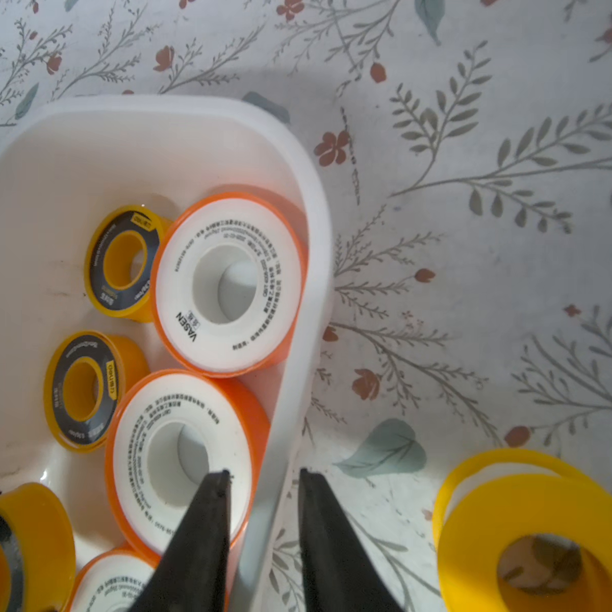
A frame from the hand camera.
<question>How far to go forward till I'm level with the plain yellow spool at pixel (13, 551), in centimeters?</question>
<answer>1.5cm.</answer>
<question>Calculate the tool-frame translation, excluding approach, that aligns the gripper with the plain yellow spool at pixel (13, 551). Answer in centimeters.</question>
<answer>9.7cm left, then 5.3cm down.</answer>
